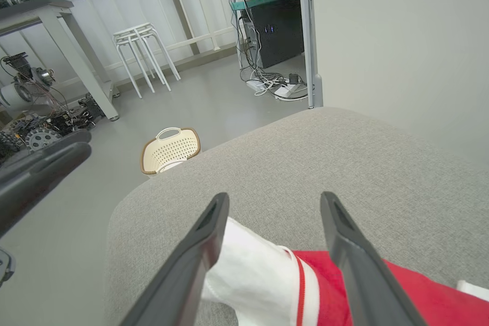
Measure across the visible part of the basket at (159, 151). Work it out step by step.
True span ≈ 25.9 cm
Opposite edges: (139, 162), (197, 133)
Apparent span = sqrt((197 - 139)^2 + (162 - 133)^2) = 65 px
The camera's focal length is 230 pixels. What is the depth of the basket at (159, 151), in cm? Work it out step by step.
Depth = focal length * true span / apparent span = 230 * 25.9 / 65 = 91.6 cm
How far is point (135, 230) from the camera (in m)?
0.31
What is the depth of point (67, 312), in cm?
80.6
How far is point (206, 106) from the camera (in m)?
1.70
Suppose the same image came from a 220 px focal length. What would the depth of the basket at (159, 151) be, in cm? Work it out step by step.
Depth = focal length * true span / apparent span = 220 * 25.9 / 65 = 87.7 cm
